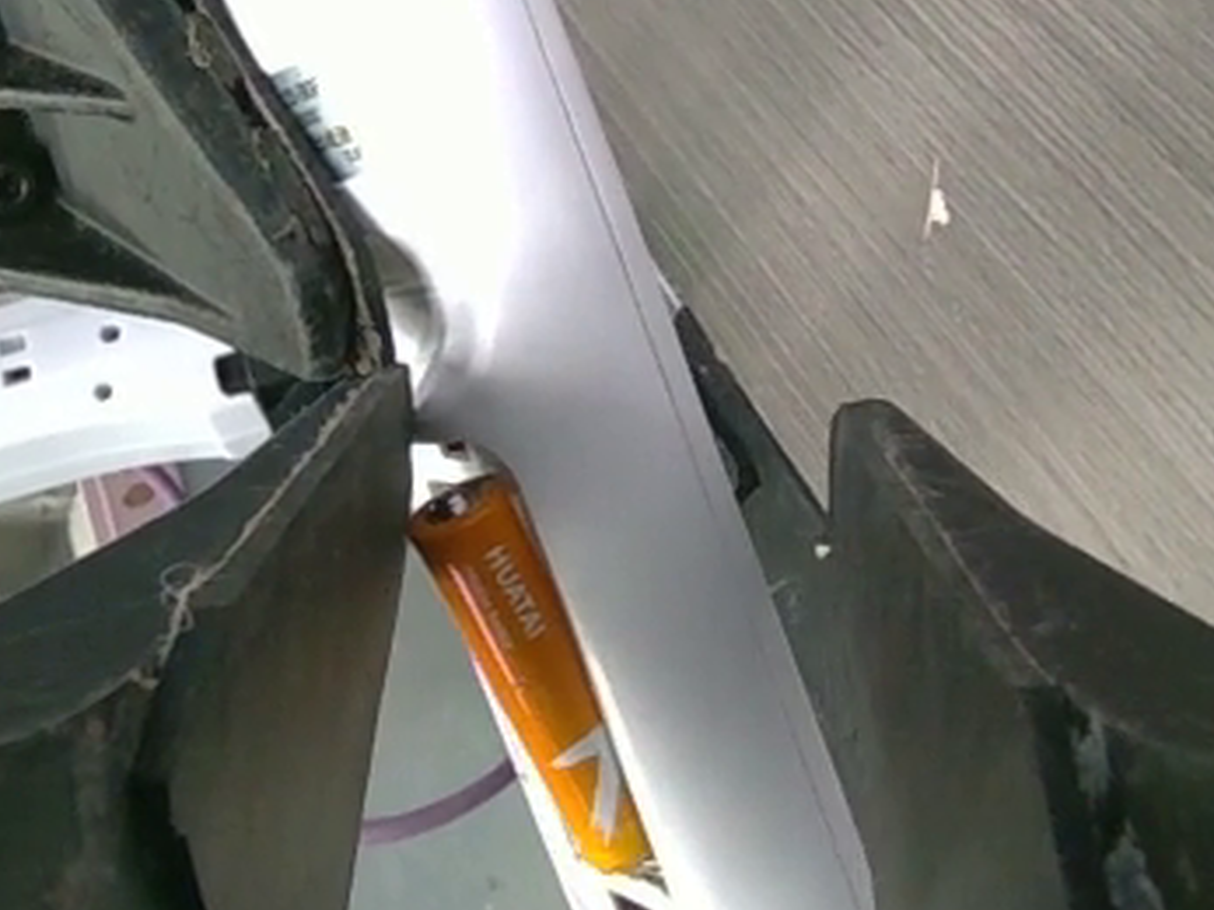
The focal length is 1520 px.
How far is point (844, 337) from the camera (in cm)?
48.3
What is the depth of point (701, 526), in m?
0.143
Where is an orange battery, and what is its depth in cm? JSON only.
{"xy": [537, 698], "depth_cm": 14.8}
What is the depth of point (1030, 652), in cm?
8.1
